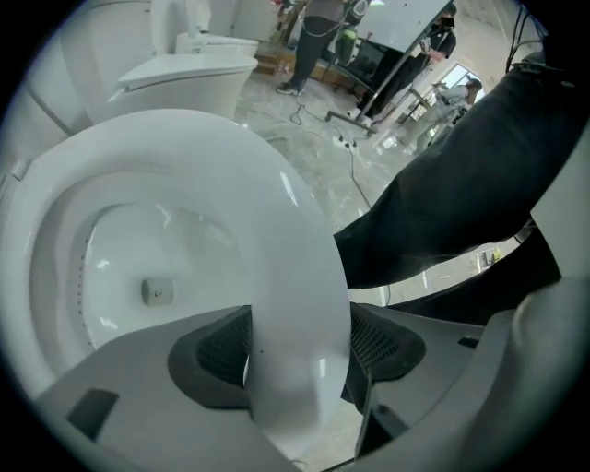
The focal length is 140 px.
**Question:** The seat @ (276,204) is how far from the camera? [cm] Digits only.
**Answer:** 7.5

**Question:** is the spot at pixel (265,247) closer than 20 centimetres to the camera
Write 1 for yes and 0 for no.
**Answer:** 1

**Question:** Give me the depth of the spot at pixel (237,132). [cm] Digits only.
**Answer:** 7.3

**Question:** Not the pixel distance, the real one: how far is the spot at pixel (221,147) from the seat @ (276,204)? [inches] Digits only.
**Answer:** 2.0

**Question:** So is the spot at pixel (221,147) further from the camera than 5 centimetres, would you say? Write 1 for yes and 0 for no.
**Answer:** 1

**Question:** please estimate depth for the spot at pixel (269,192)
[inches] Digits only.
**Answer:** 3.0

